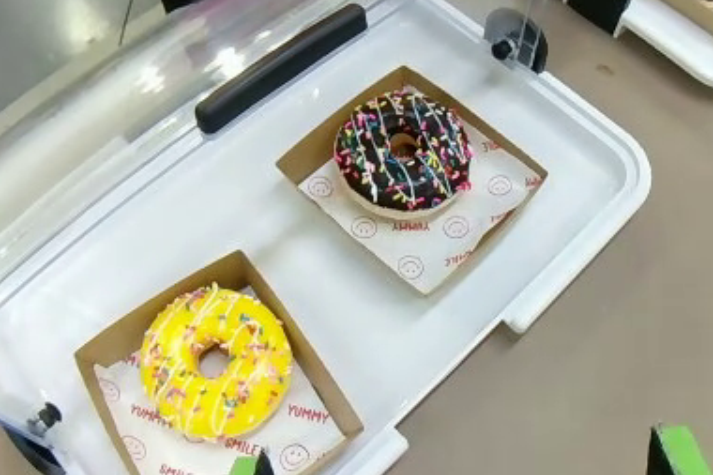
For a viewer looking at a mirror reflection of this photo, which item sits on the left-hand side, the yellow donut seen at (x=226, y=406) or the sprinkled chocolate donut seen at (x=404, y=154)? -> the sprinkled chocolate donut
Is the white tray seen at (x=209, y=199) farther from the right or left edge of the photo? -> right
